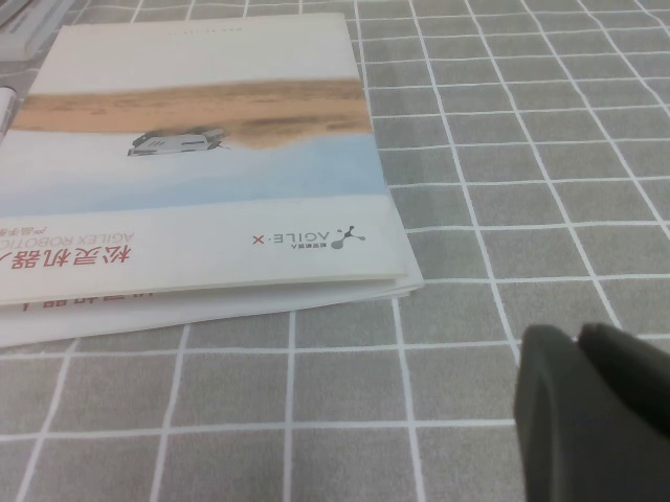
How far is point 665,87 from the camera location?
1.471ft

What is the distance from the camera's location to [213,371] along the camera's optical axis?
269 millimetres

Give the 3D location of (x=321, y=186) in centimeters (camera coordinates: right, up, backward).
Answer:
(-0.3, 3.9, -34.5)

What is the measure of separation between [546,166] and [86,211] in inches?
10.27

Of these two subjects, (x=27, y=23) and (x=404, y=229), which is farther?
(x=27, y=23)

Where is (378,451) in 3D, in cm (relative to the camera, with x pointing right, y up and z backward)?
(1.9, -7.3, -23.9)

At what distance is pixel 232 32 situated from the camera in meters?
0.503

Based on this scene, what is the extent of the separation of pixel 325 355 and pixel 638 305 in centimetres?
14.5

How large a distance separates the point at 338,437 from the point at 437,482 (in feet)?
0.131

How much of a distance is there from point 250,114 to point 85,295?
0.174 meters

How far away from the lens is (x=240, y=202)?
335 millimetres

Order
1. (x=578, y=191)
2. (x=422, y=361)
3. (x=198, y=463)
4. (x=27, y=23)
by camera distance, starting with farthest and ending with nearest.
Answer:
(x=27, y=23) > (x=578, y=191) > (x=422, y=361) > (x=198, y=463)

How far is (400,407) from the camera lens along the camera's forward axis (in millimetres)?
253

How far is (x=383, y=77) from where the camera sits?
0.482 m

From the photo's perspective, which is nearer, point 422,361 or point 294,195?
point 422,361

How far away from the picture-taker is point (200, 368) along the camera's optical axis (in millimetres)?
270

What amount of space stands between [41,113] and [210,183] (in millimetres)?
147

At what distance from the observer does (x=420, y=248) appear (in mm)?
325

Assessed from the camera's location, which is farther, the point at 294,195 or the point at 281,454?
the point at 294,195

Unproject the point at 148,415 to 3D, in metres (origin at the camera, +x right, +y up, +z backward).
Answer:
(-0.071, -0.063, -0.254)

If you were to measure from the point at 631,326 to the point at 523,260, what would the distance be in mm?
58

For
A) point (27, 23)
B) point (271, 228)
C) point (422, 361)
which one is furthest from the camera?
point (27, 23)

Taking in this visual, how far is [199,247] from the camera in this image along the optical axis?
0.307 metres
